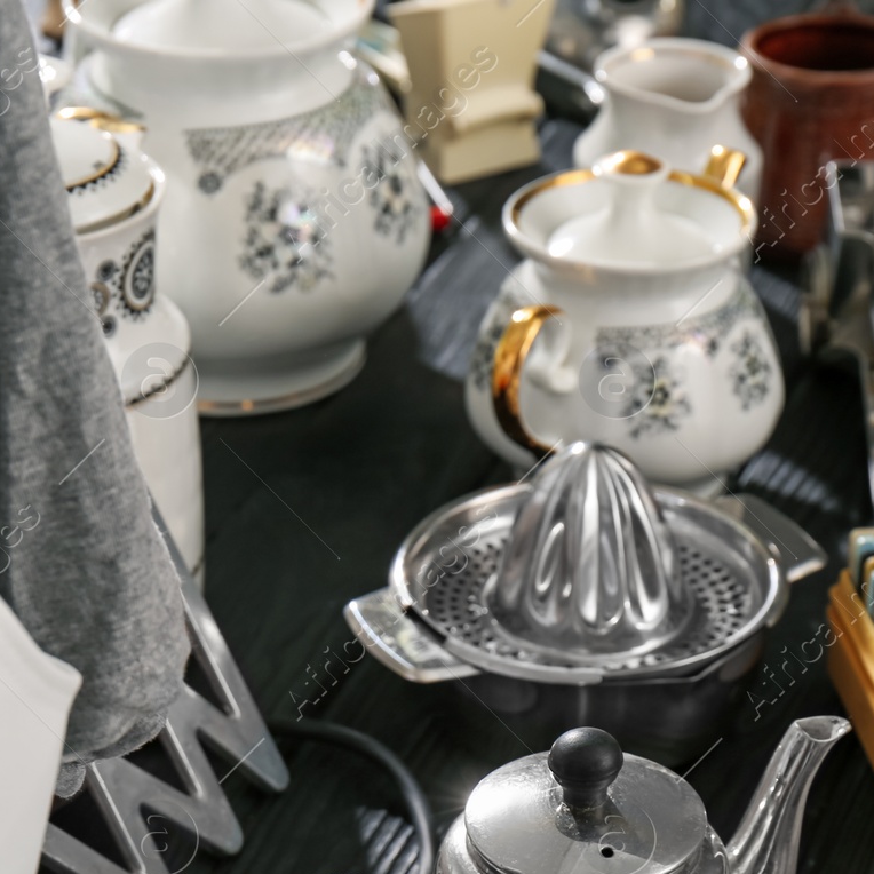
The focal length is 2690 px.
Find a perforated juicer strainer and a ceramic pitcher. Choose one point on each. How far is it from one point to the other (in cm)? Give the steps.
Perforated juicer strainer: at (587, 601), depth: about 90.5 cm
Ceramic pitcher: at (632, 324), depth: about 98.9 cm
Offset in the image plane: about 10.4 cm
Depth offset = 98.9 - 90.5 = 8.4 cm
Distance = sqrt(offset in the image plane^2 + depth offset^2) = sqrt(10.4^2 + 8.4^2) = 13.4 cm
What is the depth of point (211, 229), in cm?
103.4
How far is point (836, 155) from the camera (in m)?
1.185
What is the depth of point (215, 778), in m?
0.891
